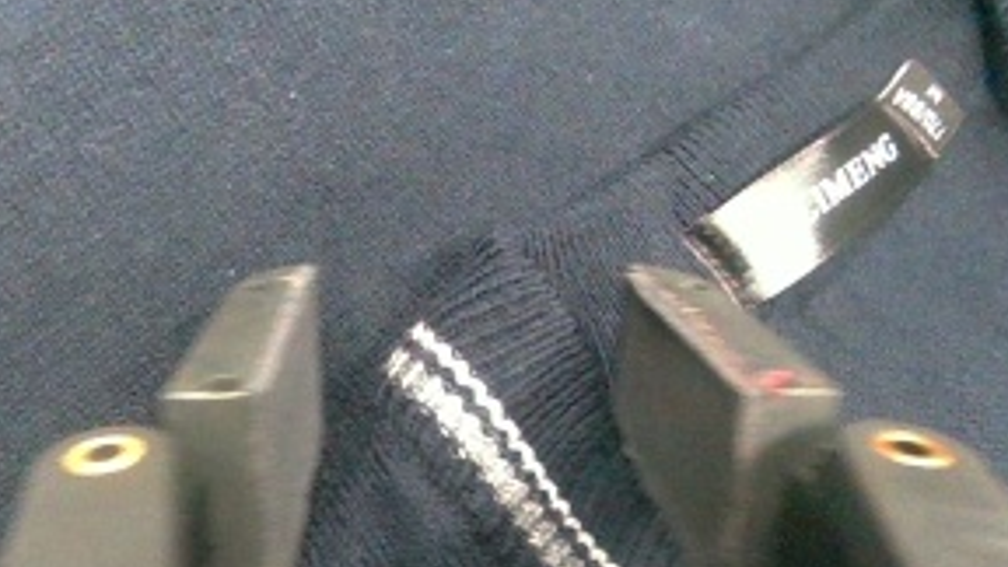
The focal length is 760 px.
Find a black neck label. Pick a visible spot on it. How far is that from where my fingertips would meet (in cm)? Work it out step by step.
Where the fingertips would meet: pixel (464, 345), depth ≈ 10.8 cm
Black neck label: pixel (841, 187), depth ≈ 13.5 cm
Ahead = object depth − fingertip depth = 13.5 − 10.8 = 2.7 cm
Right of the fingertips ≈ 6.9 cm
Down from the fingertips ≈ -3.0 cm
Distance = √(ahead² + right² + down²) = √(2.7² + 6.9² + (-3.0)²) = 8.0 cm
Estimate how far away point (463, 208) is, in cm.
11.2
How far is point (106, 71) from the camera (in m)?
0.100
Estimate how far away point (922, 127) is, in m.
0.148
